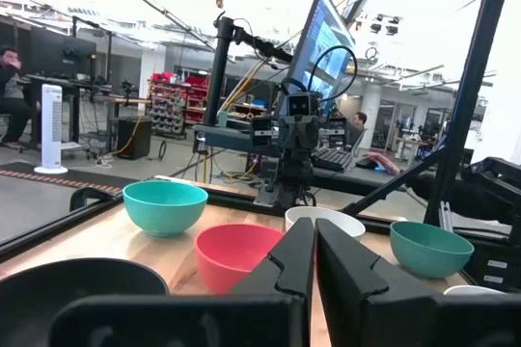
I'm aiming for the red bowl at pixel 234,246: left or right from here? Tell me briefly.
For the red bowl at pixel 234,246, it's left.

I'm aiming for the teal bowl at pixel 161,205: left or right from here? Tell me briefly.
For the teal bowl at pixel 161,205, it's left.

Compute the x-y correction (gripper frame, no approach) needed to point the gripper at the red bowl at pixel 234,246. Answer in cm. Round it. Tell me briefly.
You'd move 8 cm left and 17 cm down.

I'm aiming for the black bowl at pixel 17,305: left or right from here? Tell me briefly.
For the black bowl at pixel 17,305, it's left.

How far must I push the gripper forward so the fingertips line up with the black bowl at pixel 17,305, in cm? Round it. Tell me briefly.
11 cm forward.

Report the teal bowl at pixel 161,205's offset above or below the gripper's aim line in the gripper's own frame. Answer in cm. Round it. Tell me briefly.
It's 13 cm down in the gripper's frame.

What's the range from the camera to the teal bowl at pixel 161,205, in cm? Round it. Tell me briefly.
Maybe 43 cm.

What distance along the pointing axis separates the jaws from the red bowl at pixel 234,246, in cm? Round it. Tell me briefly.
About 26 cm, forward only.

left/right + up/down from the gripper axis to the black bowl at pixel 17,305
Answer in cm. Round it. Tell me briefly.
Move 24 cm left and 14 cm down.

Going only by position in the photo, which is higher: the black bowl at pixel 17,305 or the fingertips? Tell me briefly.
The fingertips are higher in the photo.

